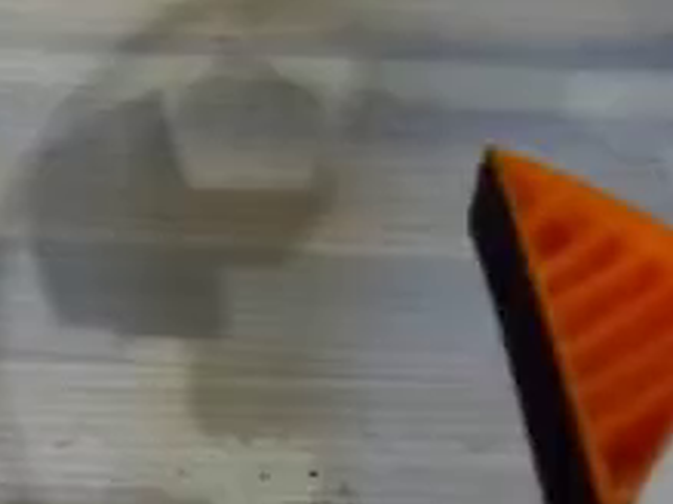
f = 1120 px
Q: distance between the spot at (41, 66) and the spot at (330, 388)? (Unit: inches)
Close to 5.1 inches.
Need depth of the spot at (152, 419) from the camera. (Unit: inches)
Depth: 13.5 inches.
How much distance separates the camera from the spot at (219, 330)? (Unit: inches)
Roughly 13.4 inches.
depth of the spot at (41, 66)
(Unit: inches)
Maybe 12.5 inches.
Estimate the camera's range to the spot at (330, 388). (Unit: inches)
It's about 13.6 inches away.
